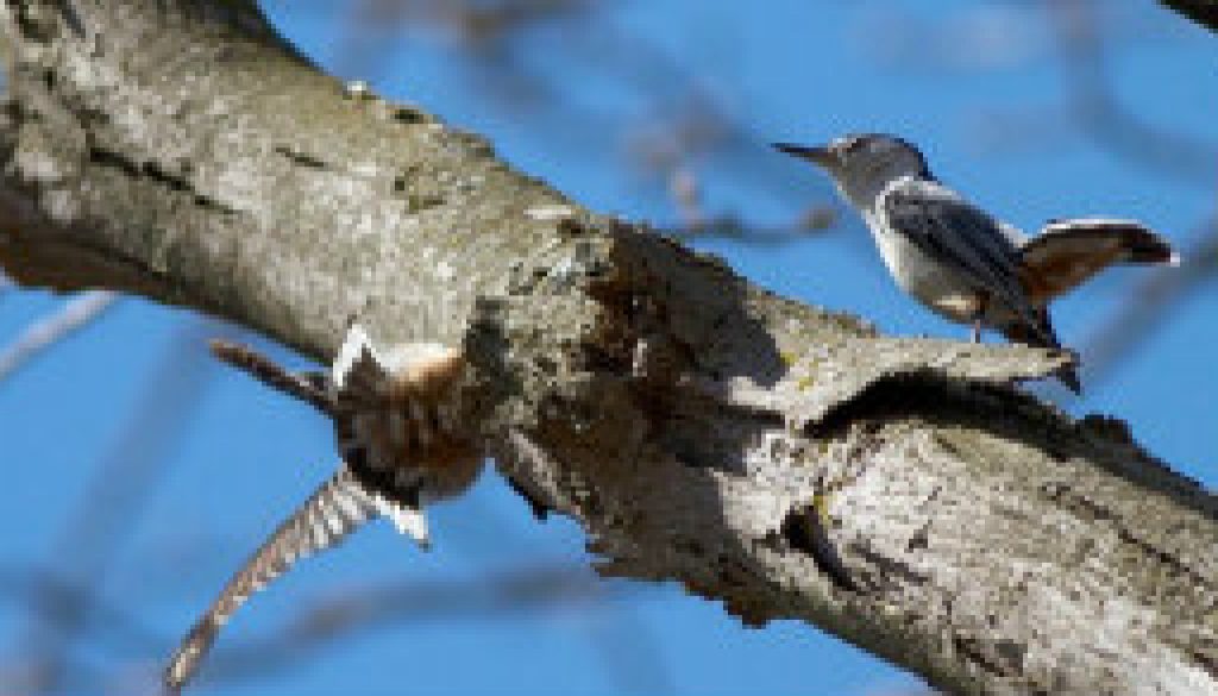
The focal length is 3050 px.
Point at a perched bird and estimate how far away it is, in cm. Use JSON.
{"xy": [974, 244], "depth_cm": 96.5}
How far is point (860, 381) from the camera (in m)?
0.70
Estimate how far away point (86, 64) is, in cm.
87.5
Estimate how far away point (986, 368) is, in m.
0.70
